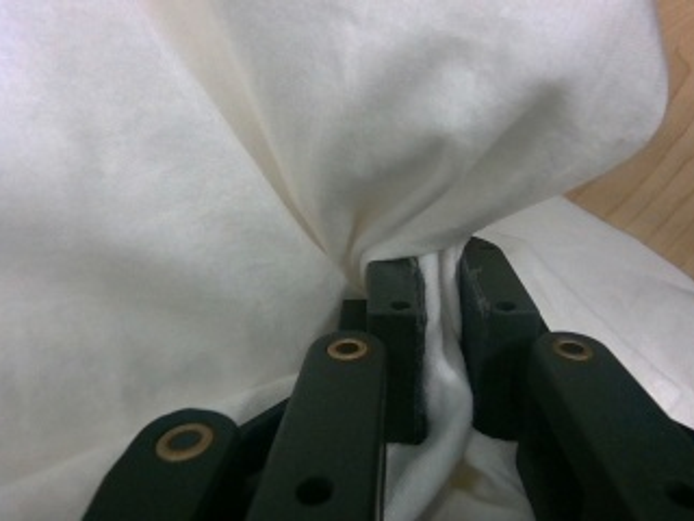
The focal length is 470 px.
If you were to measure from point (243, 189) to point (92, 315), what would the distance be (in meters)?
0.04

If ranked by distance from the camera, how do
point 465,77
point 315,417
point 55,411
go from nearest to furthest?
point 315,417, point 465,77, point 55,411

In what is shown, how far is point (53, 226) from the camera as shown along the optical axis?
0.340 feet

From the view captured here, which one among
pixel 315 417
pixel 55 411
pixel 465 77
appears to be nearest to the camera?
pixel 315 417

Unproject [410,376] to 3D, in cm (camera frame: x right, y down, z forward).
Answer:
(1.1, 1.9, 7.6)

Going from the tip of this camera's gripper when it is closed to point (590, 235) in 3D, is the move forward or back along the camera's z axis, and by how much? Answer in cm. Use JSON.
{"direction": "forward", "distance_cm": 3.5}

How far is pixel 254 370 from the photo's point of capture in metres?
0.11

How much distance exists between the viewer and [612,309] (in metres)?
0.12

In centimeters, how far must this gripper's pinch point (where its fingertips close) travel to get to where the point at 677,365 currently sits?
6.9

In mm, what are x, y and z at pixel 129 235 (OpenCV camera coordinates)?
(-46, -5, 104)

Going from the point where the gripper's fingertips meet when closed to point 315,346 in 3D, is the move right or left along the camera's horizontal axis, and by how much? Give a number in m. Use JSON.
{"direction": "left", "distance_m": 0.025}

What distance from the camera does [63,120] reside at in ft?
0.34

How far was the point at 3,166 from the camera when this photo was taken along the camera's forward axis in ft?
0.34

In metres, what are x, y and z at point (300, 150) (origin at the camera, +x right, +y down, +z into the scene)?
(-0.009, -0.022, 0.096)

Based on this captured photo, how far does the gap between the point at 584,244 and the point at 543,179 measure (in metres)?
0.07

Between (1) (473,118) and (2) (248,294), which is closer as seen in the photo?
(1) (473,118)

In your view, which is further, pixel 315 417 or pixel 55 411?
pixel 55 411

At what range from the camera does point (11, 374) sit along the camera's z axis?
10.0 cm

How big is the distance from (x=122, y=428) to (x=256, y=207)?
2.14 inches

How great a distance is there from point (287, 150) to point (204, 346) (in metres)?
0.05

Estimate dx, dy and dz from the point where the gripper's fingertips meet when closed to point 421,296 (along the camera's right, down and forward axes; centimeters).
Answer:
(-0.7, 0.0, -2.7)

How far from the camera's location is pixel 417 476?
0.258 ft

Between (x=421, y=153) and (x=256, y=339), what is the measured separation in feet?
0.18

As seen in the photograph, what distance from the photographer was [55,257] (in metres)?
0.10

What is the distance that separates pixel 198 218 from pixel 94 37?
0.04 metres

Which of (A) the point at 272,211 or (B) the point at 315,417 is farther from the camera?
(A) the point at 272,211

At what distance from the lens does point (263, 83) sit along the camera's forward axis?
94 mm
